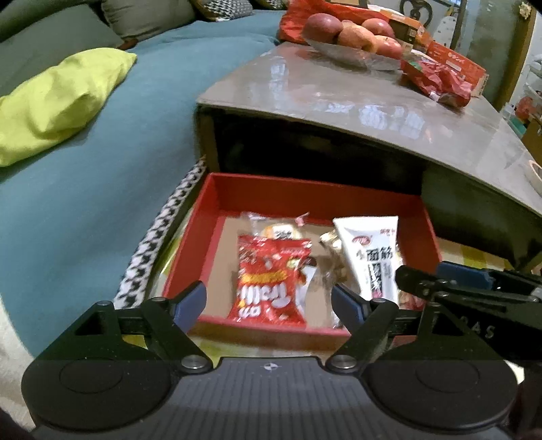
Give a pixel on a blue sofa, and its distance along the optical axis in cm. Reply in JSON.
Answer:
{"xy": [101, 175], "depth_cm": 19.7}

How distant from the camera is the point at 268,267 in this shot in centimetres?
24.5

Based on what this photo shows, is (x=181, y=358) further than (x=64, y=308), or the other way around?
(x=64, y=308)

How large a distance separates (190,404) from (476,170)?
0.345m

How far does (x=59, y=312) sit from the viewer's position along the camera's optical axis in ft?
0.477

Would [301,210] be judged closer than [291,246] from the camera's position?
No

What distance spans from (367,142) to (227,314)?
0.244 metres

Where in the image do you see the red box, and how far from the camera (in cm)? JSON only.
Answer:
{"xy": [315, 196], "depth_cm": 32.0}

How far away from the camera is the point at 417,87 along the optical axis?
39.1cm

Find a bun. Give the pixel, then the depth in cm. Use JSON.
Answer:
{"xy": [281, 231], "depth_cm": 28.6}

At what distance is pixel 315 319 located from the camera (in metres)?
0.266

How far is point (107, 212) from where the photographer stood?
0.196 metres

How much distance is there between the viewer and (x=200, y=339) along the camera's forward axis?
0.819 feet

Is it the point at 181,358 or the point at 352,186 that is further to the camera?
the point at 352,186

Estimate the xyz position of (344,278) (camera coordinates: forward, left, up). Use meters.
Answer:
(0.290, -0.089, -0.058)

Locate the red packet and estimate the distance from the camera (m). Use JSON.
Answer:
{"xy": [269, 281], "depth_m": 0.244}

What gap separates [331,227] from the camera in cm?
34.7

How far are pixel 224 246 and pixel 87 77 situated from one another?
11.12 inches

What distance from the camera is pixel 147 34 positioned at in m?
0.690

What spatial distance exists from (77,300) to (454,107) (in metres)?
0.642

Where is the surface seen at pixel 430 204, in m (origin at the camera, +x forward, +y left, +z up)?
(0.299, -0.222, 0.033)
